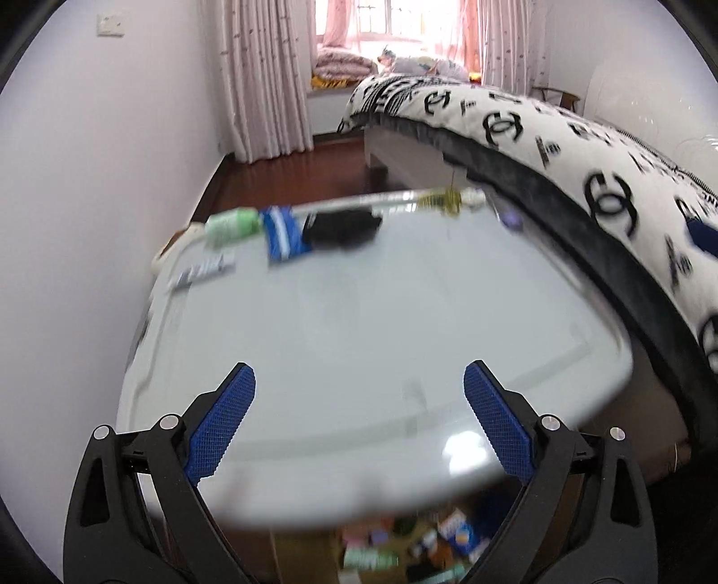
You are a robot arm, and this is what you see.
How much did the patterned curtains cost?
The photo can't tell me what the curtains cost.
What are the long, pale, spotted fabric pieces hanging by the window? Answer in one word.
Curtains
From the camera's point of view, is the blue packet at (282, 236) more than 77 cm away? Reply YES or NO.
NO.
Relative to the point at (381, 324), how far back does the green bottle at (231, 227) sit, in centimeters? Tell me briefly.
It's 9.3 cm deeper.
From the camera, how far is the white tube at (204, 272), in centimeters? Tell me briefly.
Roughly 35.0 cm from the viewpoint.
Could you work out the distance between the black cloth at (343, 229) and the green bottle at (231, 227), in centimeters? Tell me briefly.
I get 18.1 cm.
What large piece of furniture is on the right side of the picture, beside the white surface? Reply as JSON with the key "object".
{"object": "bed"}
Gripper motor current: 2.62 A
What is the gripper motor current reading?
2.62 A
